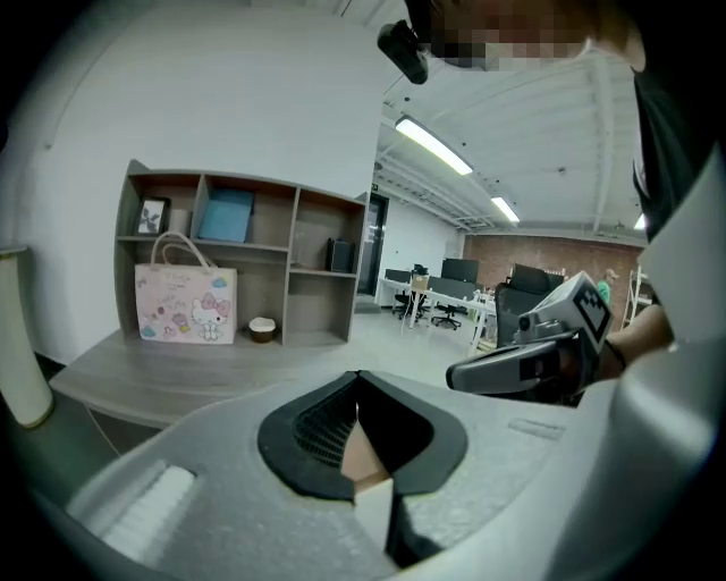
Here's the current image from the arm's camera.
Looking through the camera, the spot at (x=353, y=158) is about 0.671 metres away.
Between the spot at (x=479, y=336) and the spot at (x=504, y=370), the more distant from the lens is the spot at (x=479, y=336).
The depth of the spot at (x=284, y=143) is 0.535 metres.
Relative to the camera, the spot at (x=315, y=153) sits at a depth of 0.599 metres.
